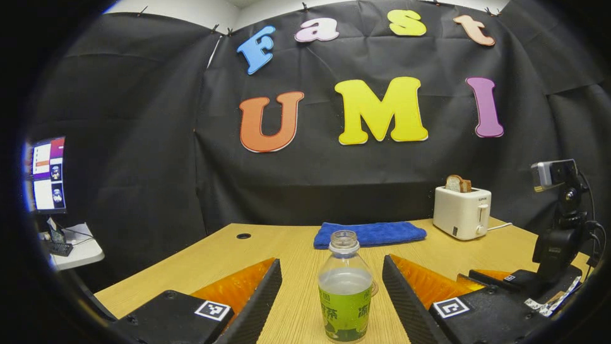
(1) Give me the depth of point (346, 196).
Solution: Looks like 68.6 centimeters.
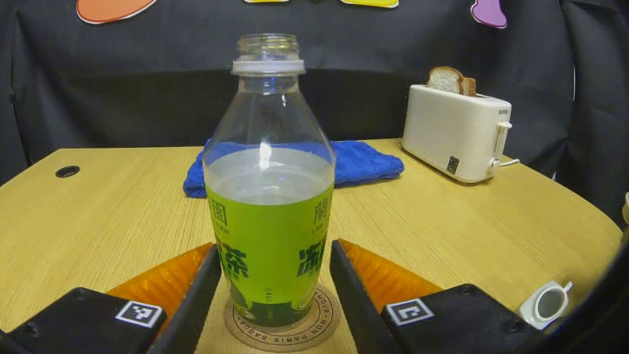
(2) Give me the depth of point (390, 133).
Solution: Looks like 56.3 centimeters.
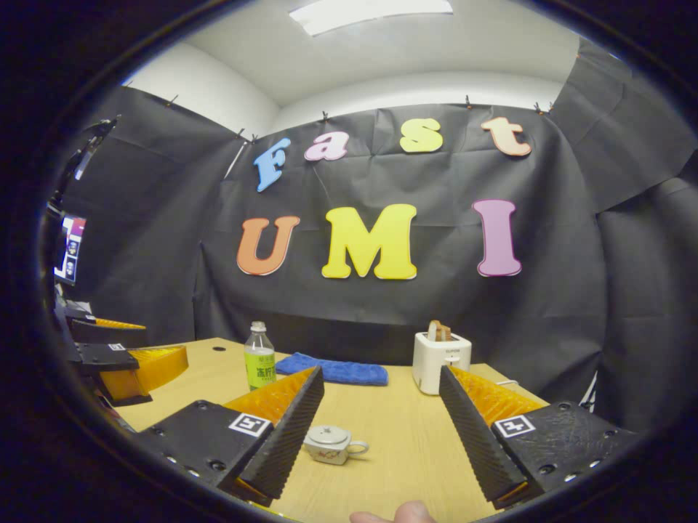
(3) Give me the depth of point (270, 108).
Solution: Looks like 159.5 centimeters.
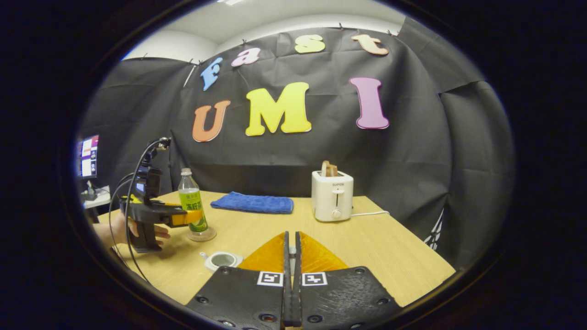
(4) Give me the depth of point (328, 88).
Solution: Looks like 60.6 centimeters.
